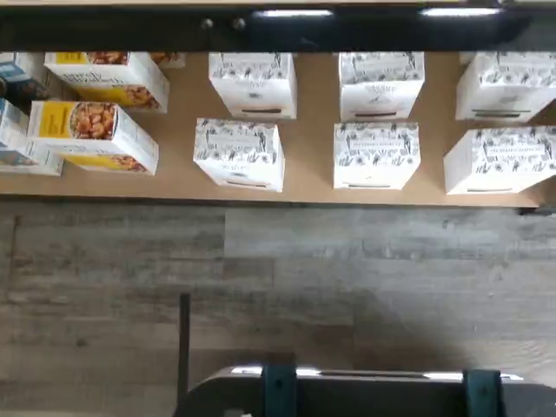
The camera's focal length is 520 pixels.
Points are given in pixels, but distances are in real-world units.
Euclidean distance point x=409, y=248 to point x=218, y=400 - 49.9 cm.
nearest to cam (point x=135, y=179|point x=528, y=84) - Point x=528, y=84.
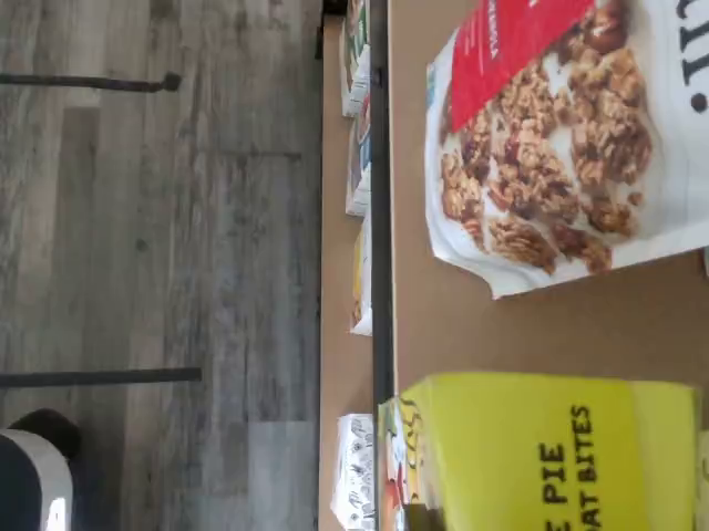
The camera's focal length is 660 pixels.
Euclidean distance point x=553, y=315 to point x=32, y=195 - 93.2 cm.
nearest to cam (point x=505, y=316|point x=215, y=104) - Point x=505, y=316.
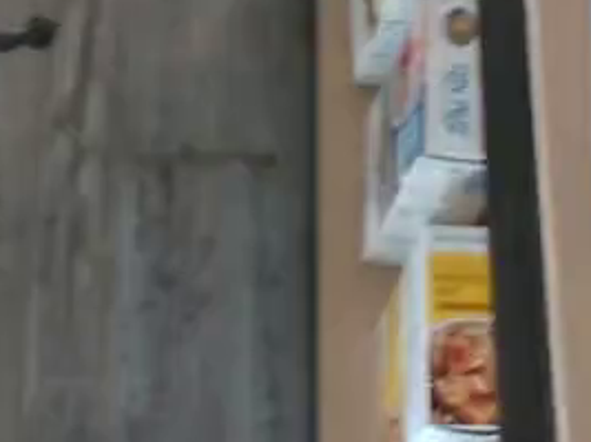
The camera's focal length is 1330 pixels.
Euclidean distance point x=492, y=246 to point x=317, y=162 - 69.0 cm.
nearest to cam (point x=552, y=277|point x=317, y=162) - Point x=552, y=277.
